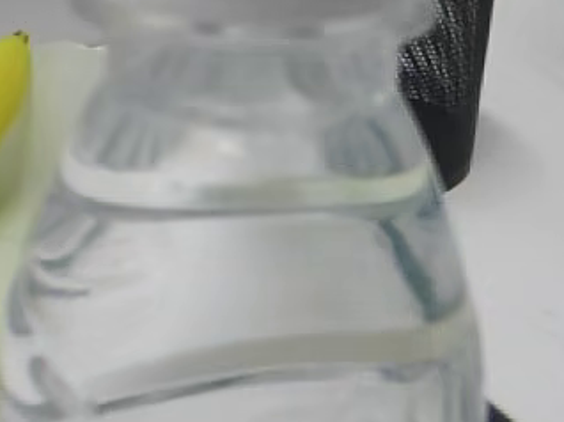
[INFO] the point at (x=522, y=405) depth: 26.9 centimeters.
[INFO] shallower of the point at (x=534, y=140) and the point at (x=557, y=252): The point at (x=557, y=252).
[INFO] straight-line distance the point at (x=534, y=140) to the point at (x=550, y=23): 12.7 centimeters.
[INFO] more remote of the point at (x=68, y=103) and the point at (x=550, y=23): The point at (x=550, y=23).
